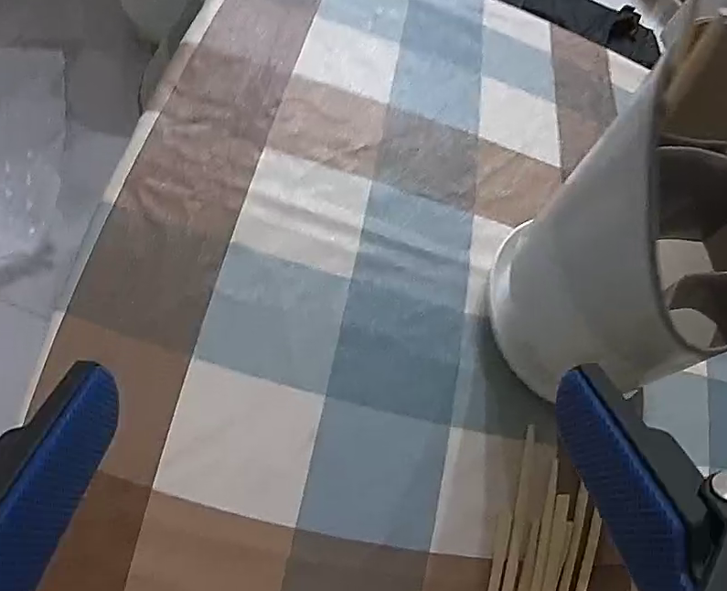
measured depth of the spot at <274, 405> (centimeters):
24.8
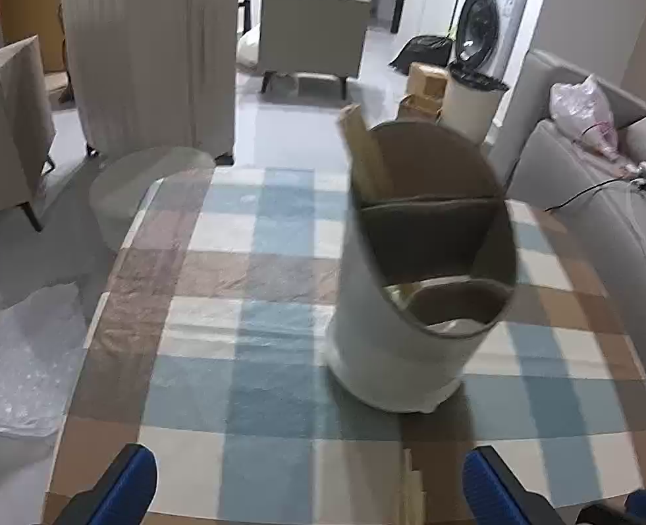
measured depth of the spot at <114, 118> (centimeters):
89.6
